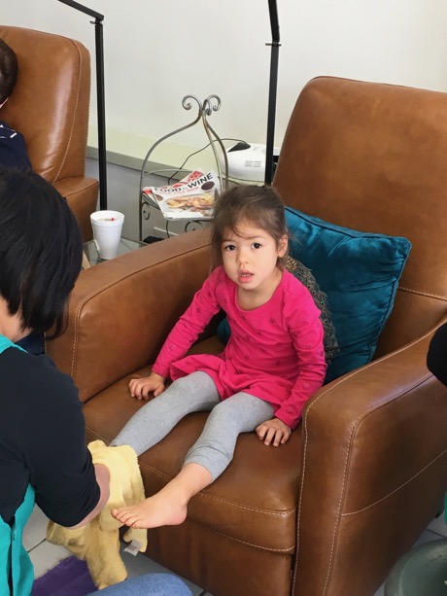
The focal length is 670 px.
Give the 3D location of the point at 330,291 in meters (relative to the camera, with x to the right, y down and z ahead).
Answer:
(0.25, -0.02, 1.58)

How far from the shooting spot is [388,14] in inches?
82.7

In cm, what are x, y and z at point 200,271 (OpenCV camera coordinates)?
(-6, -7, 176)

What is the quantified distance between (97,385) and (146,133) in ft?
5.18

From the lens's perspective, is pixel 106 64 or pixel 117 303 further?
pixel 106 64

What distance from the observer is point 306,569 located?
128 cm

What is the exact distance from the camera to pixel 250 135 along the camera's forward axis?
2533mm

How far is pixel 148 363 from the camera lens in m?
1.68

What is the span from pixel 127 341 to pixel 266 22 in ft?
4.52

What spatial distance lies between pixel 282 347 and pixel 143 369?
360 millimetres

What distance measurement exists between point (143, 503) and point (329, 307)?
64 cm

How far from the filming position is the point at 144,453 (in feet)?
4.47

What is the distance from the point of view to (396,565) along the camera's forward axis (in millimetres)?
1083

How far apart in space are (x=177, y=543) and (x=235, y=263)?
61 centimetres

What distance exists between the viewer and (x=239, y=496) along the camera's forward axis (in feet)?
4.11

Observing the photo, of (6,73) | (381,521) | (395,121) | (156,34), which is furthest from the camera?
(156,34)

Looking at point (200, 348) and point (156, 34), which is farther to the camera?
point (156, 34)

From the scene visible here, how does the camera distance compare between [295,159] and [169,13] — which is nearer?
[295,159]

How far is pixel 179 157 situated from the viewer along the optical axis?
2.65m

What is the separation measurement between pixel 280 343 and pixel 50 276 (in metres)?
0.82

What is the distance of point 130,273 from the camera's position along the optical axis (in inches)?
62.8

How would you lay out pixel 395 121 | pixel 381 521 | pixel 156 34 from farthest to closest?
1. pixel 156 34
2. pixel 395 121
3. pixel 381 521

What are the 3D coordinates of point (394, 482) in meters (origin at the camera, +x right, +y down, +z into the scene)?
(0.33, 0.36, 1.30)
